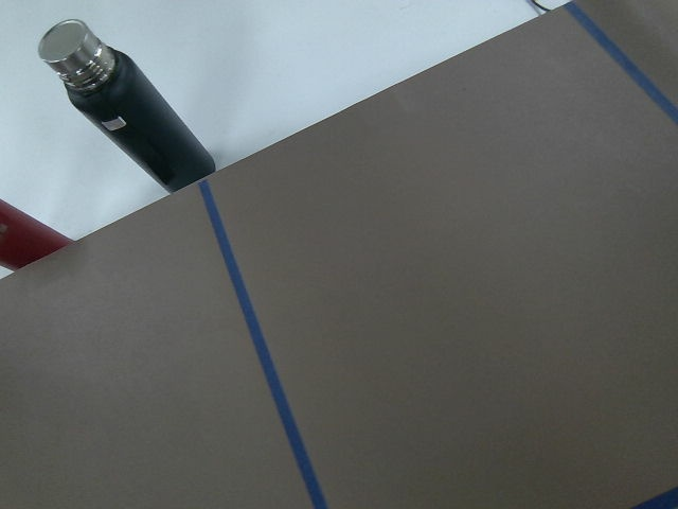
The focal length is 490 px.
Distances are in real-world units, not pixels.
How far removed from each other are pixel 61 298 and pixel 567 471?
45.5 cm

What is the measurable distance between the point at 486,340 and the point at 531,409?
0.06 m

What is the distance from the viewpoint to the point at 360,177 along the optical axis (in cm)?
44.3

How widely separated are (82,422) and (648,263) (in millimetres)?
473

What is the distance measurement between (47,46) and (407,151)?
338mm

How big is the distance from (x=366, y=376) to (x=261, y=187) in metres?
0.20

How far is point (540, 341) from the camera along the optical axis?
0.36m

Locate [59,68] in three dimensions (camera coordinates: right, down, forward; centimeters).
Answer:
(-25.2, -17.0, 44.2)

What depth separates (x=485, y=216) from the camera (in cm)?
40.3

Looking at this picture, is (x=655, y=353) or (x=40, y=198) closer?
(x=655, y=353)

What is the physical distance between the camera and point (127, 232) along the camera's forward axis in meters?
0.48

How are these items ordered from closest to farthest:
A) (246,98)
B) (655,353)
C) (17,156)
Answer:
(655,353)
(246,98)
(17,156)

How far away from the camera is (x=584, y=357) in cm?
34.9

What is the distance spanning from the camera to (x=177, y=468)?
0.39m

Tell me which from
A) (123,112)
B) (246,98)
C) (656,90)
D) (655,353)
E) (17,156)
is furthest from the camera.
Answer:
(17,156)

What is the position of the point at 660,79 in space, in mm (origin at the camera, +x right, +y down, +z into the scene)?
(268, -149, 409)

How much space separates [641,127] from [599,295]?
0.487 ft

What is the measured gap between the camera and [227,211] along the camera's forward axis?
0.46 m

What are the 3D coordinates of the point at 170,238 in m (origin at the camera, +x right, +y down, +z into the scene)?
(-0.161, -0.018, 0.468)

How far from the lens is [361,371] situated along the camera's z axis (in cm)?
38.2

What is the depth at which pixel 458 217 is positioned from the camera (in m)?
0.41

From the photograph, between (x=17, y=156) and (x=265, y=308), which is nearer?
(x=265, y=308)

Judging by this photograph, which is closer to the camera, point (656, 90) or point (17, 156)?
point (656, 90)
